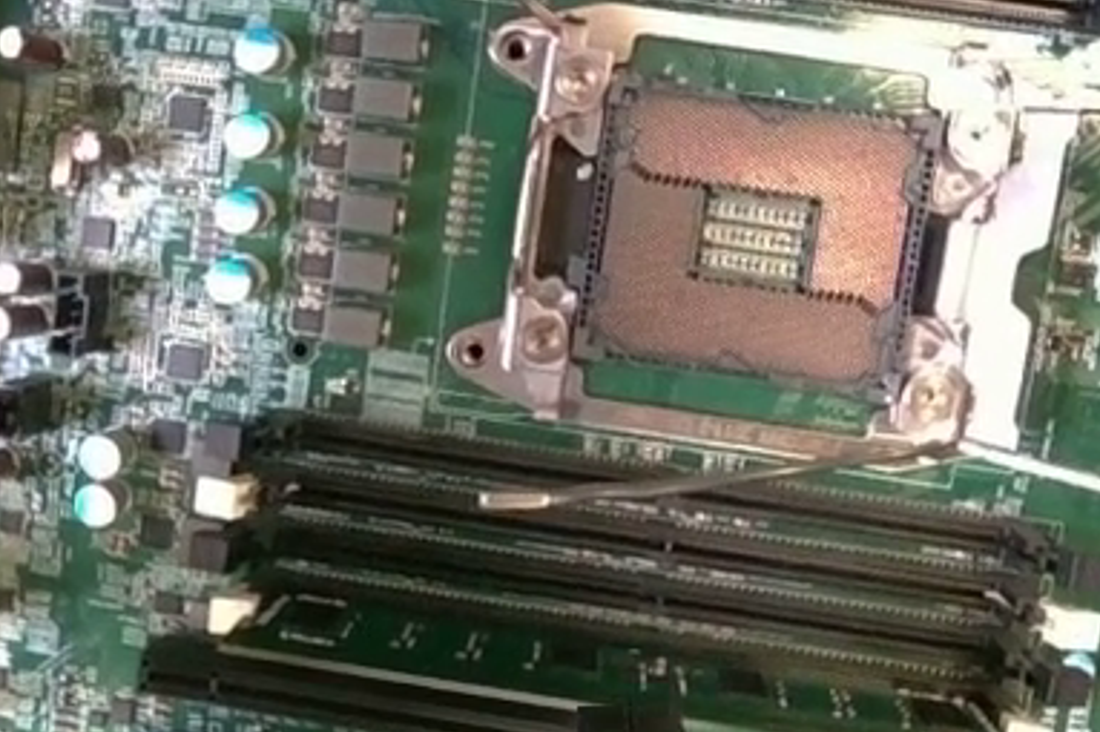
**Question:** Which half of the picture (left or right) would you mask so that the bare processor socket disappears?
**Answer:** right

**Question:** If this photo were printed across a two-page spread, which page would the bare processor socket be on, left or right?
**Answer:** right

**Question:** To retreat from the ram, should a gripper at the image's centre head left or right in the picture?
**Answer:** left

